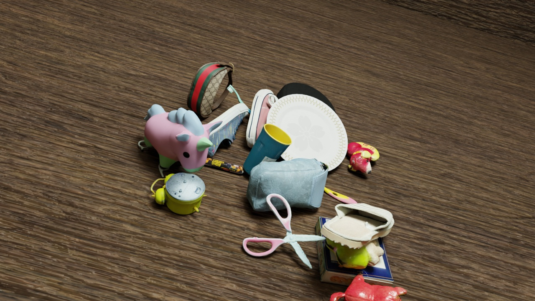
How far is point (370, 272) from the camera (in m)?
0.79
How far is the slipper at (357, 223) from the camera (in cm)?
79.0
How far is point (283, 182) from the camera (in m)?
0.83
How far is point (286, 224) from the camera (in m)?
0.78
